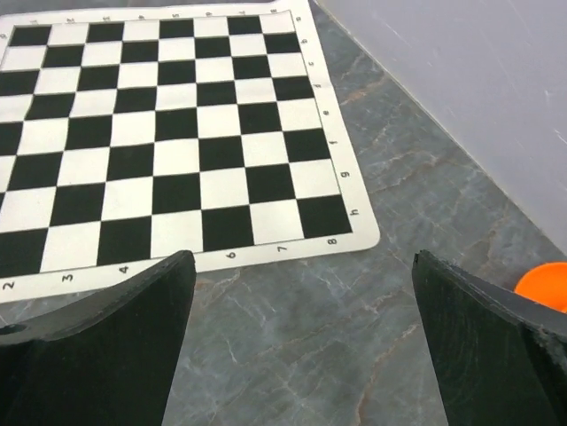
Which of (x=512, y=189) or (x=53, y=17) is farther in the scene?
(x=53, y=17)

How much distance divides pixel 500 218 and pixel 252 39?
0.307 meters

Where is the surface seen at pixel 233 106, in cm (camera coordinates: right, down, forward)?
(-4.6, -9.9, 36.0)

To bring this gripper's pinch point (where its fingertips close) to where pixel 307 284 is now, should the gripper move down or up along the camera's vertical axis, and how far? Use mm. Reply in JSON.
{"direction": "down", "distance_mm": 33}

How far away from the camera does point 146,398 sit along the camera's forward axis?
106mm

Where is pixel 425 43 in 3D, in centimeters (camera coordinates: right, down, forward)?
(13.8, -16.4, 36.2)

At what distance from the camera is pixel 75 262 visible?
10.89 inches

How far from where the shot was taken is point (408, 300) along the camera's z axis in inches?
10.22

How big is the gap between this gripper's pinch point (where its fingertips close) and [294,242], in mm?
134

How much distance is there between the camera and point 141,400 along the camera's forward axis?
10.3 cm

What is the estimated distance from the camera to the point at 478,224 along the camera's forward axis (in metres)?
0.292

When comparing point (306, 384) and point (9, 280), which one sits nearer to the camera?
point (306, 384)

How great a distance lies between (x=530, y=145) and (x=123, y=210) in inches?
12.97

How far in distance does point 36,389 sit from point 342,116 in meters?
0.327

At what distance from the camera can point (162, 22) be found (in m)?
0.431

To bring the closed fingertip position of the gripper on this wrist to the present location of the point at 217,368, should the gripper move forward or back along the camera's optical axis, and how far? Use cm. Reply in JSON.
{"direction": "forward", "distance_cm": 8.9}

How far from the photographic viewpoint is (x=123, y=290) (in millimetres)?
103

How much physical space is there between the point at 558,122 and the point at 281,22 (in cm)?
30.1

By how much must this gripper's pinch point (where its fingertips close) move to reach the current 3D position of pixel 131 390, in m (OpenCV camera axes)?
(-0.046, 0.027, -0.052)

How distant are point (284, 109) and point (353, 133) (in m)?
0.068

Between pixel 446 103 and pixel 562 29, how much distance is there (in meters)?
0.120

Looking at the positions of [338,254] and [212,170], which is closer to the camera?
[338,254]

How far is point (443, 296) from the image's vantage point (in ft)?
0.371

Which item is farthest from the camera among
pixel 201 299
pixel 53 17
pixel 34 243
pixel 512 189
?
pixel 53 17

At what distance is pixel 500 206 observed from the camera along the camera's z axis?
0.301 metres

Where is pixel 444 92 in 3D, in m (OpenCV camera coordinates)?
(0.156, -0.116, 0.361)

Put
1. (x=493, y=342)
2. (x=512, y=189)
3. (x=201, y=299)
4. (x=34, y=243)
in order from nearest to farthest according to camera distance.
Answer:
(x=493, y=342) → (x=201, y=299) → (x=34, y=243) → (x=512, y=189)
